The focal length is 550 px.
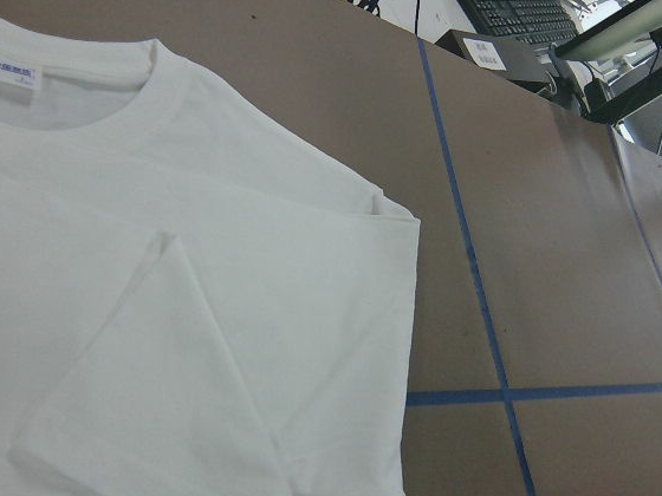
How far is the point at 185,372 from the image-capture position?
0.30 m

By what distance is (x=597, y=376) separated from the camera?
21.62 inches

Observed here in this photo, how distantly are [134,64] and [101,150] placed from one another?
7.5cm

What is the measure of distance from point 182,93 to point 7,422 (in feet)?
0.77

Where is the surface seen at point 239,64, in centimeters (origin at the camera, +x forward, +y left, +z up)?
(43.1, 7.2, 14.4)

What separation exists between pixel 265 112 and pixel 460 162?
0.752ft

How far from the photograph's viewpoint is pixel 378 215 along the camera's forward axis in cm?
44.6

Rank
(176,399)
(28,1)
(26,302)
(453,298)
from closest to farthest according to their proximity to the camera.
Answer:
(26,302)
(176,399)
(28,1)
(453,298)

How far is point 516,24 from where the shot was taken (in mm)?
1045

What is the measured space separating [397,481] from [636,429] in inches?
13.78

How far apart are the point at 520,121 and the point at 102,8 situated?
19.62 inches

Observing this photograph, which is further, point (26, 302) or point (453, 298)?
point (453, 298)

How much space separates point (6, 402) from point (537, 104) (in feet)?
2.28

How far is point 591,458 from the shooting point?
0.49 metres

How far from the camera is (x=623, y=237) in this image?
0.72m

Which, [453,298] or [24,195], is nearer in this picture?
[24,195]

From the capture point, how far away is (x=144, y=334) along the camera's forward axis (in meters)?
0.30

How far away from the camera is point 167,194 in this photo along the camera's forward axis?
1.125ft

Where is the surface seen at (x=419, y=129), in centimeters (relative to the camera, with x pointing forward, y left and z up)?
(54.2, -8.7, 11.7)

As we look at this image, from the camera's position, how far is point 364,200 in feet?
1.47

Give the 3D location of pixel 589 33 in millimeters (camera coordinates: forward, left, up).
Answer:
(754, -355, 295)

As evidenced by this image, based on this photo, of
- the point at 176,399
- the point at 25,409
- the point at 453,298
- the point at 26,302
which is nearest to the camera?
the point at 25,409

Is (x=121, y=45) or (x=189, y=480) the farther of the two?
(x=121, y=45)
